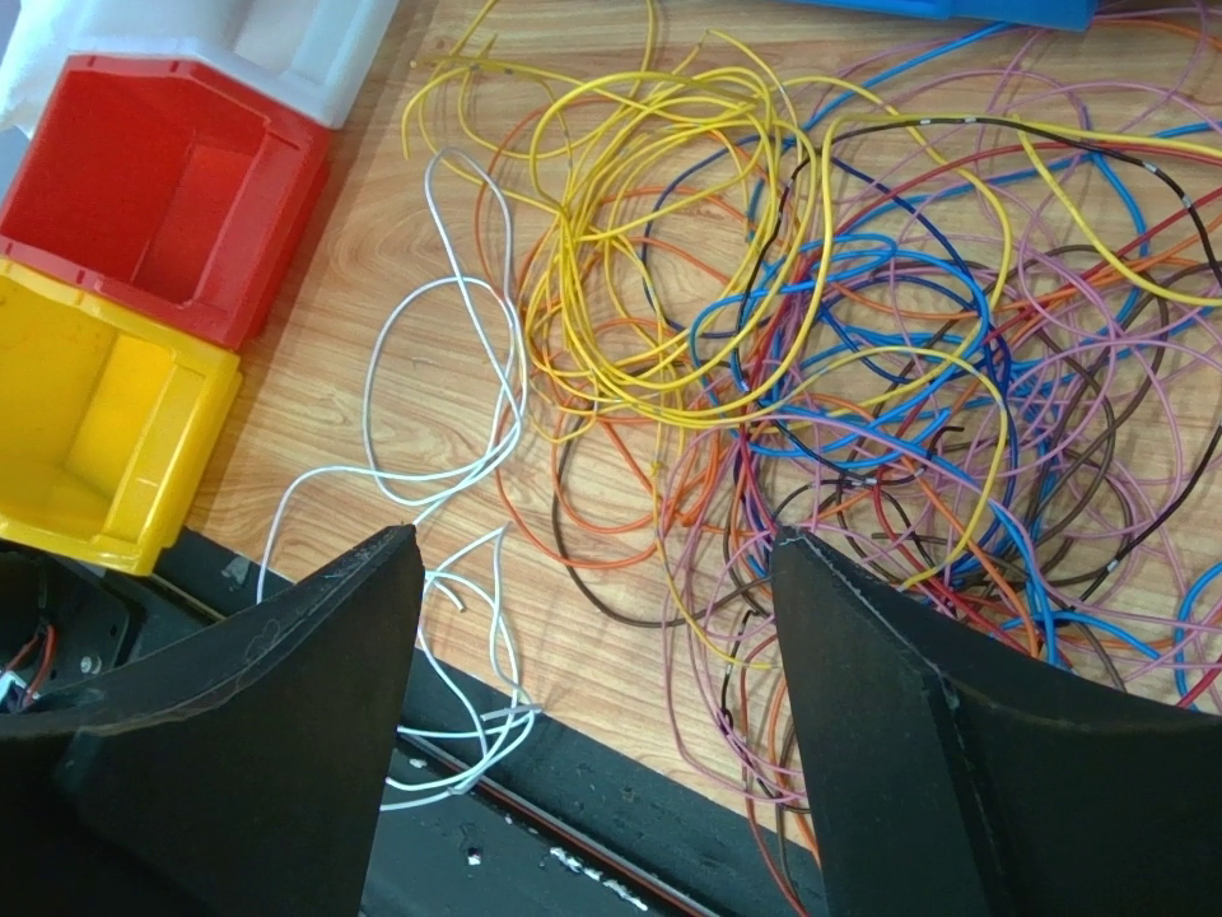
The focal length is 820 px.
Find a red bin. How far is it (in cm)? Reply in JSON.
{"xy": [162, 195], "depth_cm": 51.7}
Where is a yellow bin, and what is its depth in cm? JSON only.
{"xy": [77, 399], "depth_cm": 50.8}
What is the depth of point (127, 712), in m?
0.069
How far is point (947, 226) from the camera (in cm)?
26.7
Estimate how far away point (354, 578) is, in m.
0.116
